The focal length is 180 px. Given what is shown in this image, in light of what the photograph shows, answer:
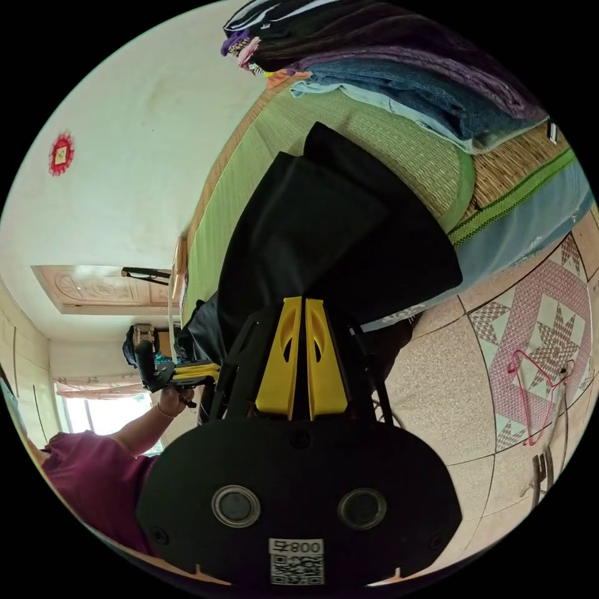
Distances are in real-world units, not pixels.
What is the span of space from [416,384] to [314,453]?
3.865ft

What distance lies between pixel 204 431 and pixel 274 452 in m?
0.025

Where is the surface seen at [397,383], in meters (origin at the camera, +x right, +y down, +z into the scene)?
(0.612, 0.501, 0.972)

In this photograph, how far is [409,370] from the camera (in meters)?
0.920

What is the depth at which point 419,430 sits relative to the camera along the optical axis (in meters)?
0.816

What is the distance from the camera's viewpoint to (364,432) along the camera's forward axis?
0.046m

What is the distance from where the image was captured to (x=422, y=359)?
0.866m

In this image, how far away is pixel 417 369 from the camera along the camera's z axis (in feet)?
2.904

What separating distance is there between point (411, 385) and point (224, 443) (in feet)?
3.945

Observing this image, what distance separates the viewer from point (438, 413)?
74.3 cm

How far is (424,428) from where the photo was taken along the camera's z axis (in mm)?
792

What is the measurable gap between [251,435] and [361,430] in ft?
0.115

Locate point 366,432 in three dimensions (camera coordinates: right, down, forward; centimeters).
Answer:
(2.1, 4.1, 4.6)

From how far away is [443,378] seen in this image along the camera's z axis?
2.502 feet

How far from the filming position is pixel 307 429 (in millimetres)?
47

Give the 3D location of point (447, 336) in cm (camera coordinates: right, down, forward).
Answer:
(80.5, 16.9, 77.0)
